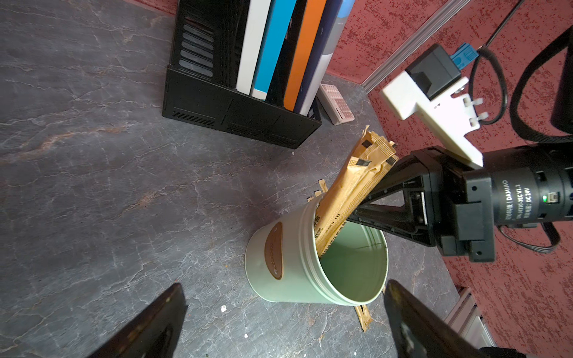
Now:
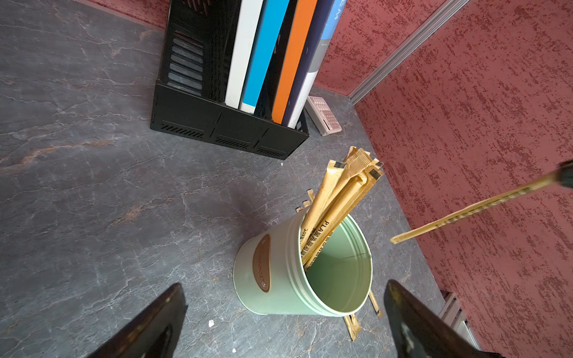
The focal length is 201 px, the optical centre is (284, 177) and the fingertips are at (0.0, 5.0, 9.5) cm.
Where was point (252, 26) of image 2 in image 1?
[264, 8]
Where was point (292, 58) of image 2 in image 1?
[305, 41]
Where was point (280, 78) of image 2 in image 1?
[293, 64]
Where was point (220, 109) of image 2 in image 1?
[231, 95]
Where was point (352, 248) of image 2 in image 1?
[367, 238]
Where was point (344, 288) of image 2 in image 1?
[358, 278]
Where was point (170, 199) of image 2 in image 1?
[183, 186]
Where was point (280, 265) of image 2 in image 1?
[293, 253]
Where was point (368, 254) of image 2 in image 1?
[383, 244]
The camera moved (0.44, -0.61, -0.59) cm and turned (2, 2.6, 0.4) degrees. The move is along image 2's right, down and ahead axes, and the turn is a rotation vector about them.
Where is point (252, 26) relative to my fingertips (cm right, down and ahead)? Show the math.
Same point in image 1: (264, 8)
Lens distortion: small
Without the rotation = (264, 8) rotated by (-2, -2.6, -0.4) degrees = (254, 19)
Shift in y = 19 − 26 = -7 px, too small to triangulate
Estimated depth ≈ 22.0 cm
Right of the camera ≈ -3.5 cm
Down from the camera ≈ -15.4 cm
From the fingertips = (right, down, depth) − fingertips = (-3.5, -15.4, 22.0) − (0.0, 5.0, 9.5) = (-3.5, -20.4, 12.5) cm
Is that point where the fingertips would close? no
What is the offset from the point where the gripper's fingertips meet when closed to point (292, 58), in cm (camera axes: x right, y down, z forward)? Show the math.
Same point in image 1: (305, 41)
Lens distortion: small
Without the rotation = (305, 41) rotated by (-2, -2.6, -0.4) degrees = (295, 51)
Shift in y = 51 − 58 = -7 px, too small to triangulate
Estimated depth ≈ 26.8 cm
Right of the camera ≈ 1.0 cm
Down from the camera ≈ -14.9 cm
From the fingertips = (right, down, depth) − fingertips = (1.0, -14.9, 26.8) − (0.0, 5.0, 9.5) = (1.0, -19.9, 17.3) cm
Is that point where the fingertips would close? no
